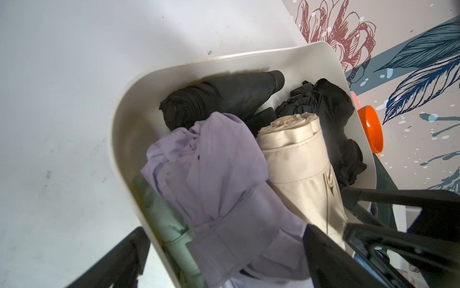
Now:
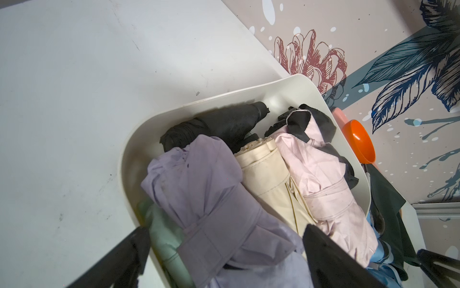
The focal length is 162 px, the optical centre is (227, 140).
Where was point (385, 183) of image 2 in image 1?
[385, 174]
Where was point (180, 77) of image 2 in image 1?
[191, 29]
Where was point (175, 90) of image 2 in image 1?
[185, 44]
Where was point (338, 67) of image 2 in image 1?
[364, 45]
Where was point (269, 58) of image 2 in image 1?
[291, 24]
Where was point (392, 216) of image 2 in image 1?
[386, 206]
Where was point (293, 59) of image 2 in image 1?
[316, 30]
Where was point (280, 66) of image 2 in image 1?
[301, 36]
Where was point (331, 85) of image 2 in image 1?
[352, 66]
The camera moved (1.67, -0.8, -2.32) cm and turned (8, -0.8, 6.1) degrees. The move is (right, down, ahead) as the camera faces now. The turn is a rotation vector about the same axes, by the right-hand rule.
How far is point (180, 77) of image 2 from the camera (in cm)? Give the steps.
In image 1: (191, 29)
Lens distortion: small, but non-square pixels can throw off triangulation
Estimated depth ≈ 25.7 cm
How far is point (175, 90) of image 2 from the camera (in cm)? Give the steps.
In image 1: (185, 44)
Lens distortion: small, but non-square pixels can throw off triangulation
Estimated depth ≈ 24.5 cm
